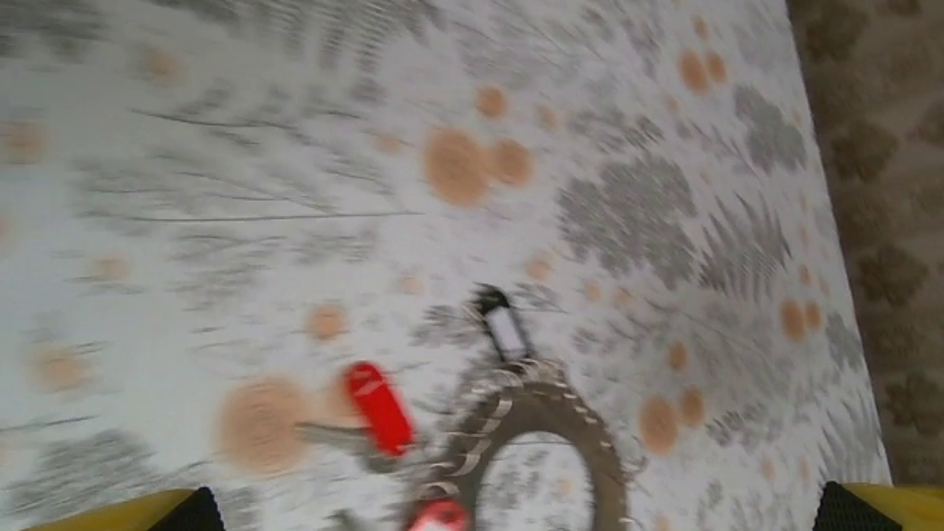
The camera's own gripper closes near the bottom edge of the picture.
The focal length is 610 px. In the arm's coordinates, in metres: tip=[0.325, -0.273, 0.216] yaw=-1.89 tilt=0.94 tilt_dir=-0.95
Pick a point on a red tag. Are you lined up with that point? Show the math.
Red tag: at (370, 390)
Spot straight below the gripper: (209, 477)
Error right in the image ≈ 0.067 m
Error up in the image ≈ 0.038 m
Image right, in the arm's axes = (cos(yaw), sin(yaw)) = (cos(-1.89), sin(-1.89)) = (-0.314, -0.949)
Image up, in the arm's axes = (-sin(yaw), cos(yaw)) = (0.949, -0.314)
Move = error right * image right + error up * image up = 0.067 * (-0.314, -0.949) + 0.038 * (0.949, -0.314) = (0.015, -0.076) m
New position = tip + move = (0.325, -0.273) + (0.015, -0.076) = (0.340, -0.349) m
Length of the move = sqrt(0.015^2 + (-0.076)^2) = 0.077 m
Lined up (within 0.02 m)? 0.077 >= 0.02, so no
